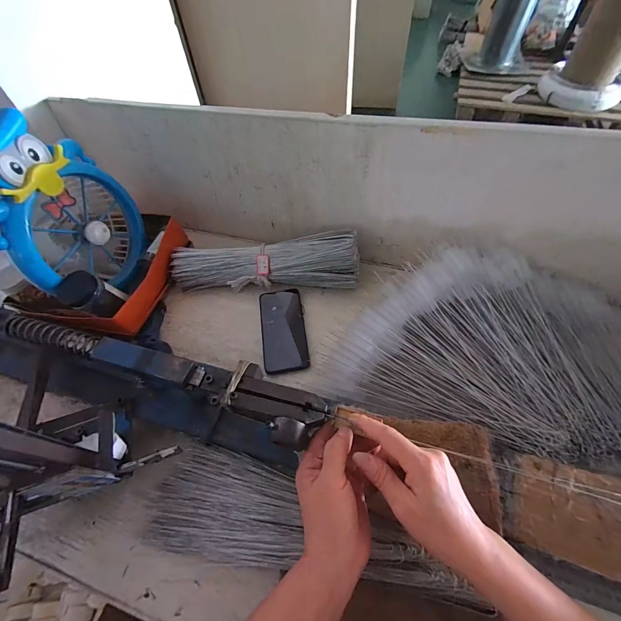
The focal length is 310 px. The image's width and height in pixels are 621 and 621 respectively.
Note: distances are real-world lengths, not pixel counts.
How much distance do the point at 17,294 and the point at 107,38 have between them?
540mm

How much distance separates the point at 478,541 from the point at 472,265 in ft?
1.178

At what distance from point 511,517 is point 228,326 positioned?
0.484 meters

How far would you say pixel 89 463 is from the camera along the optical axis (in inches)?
13.02

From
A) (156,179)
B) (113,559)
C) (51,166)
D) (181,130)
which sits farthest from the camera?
(156,179)

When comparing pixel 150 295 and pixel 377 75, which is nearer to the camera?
pixel 150 295

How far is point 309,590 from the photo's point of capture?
0.251 metres

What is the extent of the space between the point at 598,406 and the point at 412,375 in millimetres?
252

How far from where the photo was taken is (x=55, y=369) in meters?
0.464

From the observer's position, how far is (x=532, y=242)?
48.4cm

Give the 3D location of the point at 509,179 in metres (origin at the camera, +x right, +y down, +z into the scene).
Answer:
(0.281, -0.185, 0.442)

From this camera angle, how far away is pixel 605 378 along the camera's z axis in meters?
0.446

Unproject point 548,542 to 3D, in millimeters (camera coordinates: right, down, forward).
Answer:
(258, 252, 340)

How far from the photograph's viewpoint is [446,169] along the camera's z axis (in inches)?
17.90

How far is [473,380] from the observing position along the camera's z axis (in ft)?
1.430

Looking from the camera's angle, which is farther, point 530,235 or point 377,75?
point 377,75

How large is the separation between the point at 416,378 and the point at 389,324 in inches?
3.35

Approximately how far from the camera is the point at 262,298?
593 millimetres

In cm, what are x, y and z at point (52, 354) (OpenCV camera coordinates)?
(-37.7, 6.4, 45.6)

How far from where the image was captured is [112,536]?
404 mm

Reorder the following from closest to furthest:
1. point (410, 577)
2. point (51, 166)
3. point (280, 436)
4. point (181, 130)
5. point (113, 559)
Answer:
point (280, 436)
point (410, 577)
point (113, 559)
point (51, 166)
point (181, 130)

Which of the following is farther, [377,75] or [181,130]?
[377,75]

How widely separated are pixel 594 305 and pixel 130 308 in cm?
75.4
